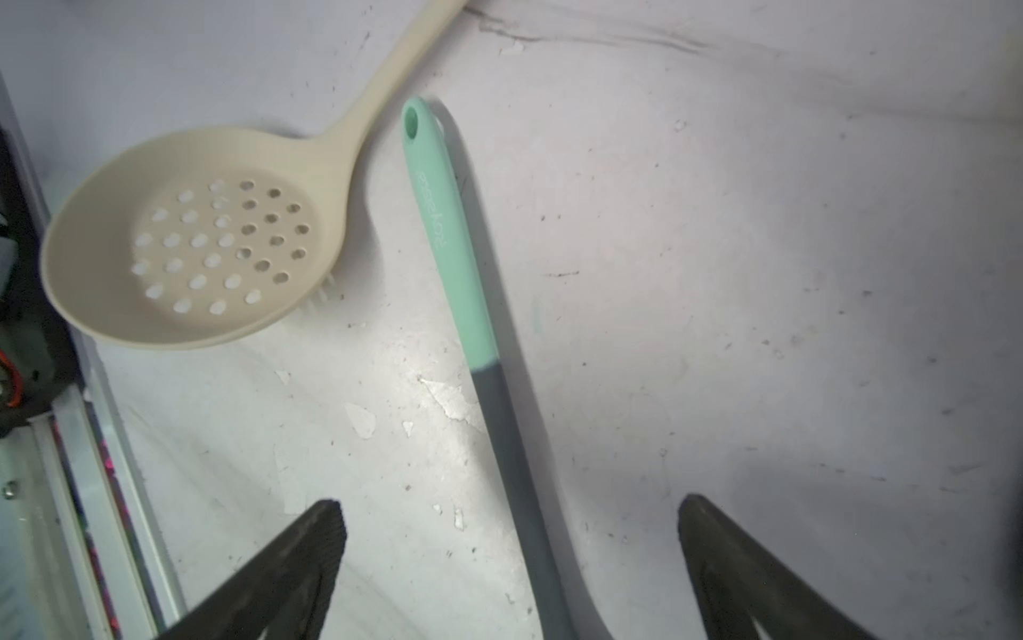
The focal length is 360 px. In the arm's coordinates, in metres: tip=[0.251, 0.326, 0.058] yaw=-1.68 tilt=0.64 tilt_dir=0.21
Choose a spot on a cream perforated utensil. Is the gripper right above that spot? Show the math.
Cream perforated utensil: at (193, 241)
Spot straight below the gripper: (533, 471)
Offset right in the image ≈ -0.143 m
Offset up in the image ≈ 0.086 m
Image right, in the arm's axes = (cos(yaw), sin(yaw)) = (cos(-1.68), sin(-1.68)) = (-0.109, -0.994)
Image up, in the arm's axes = (-sin(yaw), cos(yaw)) = (0.994, -0.109)
Move = offset right × image right + offset up × image up = -0.143 × (-0.109, -0.994) + 0.086 × (0.994, -0.109) = (0.101, 0.133) m
New position = tip + move = (0.251, 0.326) + (0.101, 0.133) = (0.352, 0.459) m
Distance to move = √(0.101² + 0.133²) = 0.167 m
Lined up (within 0.02 m)? 0.167 ≥ 0.02, so no
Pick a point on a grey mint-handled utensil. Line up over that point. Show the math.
Grey mint-handled utensil: at (431, 172)
Spot straight below the gripper: (533, 471)
Offset right in the image ≈ -0.041 m
Offset up in the image ≈ 0.112 m
Image right, in the arm's axes = (cos(yaw), sin(yaw)) = (cos(-1.68), sin(-1.68)) = (-0.109, -0.994)
Image up, in the arm's axes = (-sin(yaw), cos(yaw)) = (0.994, -0.109)
Move = offset right × image right + offset up × image up = -0.041 × (-0.109, -0.994) + 0.112 × (0.994, -0.109) = (0.116, 0.029) m
New position = tip + move = (0.251, 0.326) + (0.116, 0.029) = (0.367, 0.355) m
Distance to move = √(0.116² + 0.029²) = 0.120 m
Lined up to begin with (within 0.02 m)? 0.120 ≥ 0.02, so no
